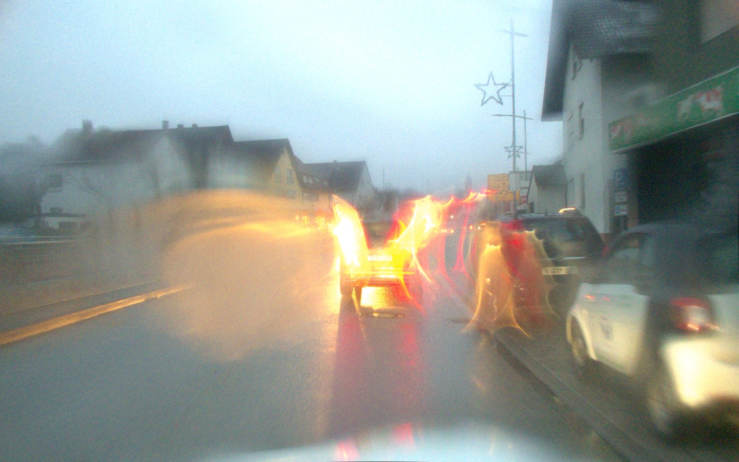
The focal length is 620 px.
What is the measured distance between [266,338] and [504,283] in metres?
3.52

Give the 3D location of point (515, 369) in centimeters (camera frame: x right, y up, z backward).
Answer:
(156, -152, -694)

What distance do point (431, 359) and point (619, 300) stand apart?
262cm

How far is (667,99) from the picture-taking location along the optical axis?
11.1 metres

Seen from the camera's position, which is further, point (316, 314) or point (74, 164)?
point (74, 164)

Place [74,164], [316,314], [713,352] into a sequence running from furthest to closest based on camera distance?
1. [74,164]
2. [316,314]
3. [713,352]

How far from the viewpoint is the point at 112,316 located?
1045cm

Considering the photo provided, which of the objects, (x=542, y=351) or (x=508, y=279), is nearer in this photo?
(x=542, y=351)

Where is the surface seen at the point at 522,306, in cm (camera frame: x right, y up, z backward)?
(219, -112, -928)

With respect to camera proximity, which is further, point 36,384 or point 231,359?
point 231,359

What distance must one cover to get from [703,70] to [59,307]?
12.3m

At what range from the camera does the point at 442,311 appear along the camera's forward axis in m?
11.3

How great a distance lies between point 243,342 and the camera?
8.19 m

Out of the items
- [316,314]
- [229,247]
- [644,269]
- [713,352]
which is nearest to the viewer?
[713,352]

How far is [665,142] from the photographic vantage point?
12624 mm

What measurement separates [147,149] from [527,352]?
52.0m

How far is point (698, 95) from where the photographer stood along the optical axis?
10.1 metres

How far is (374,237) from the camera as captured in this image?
12640mm

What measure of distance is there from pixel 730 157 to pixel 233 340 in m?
8.07

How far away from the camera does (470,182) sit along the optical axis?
117ft

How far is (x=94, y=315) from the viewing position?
10.4 metres

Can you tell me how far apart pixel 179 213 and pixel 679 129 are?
55735mm

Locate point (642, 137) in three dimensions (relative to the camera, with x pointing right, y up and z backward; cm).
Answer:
(526, 168, -1226)
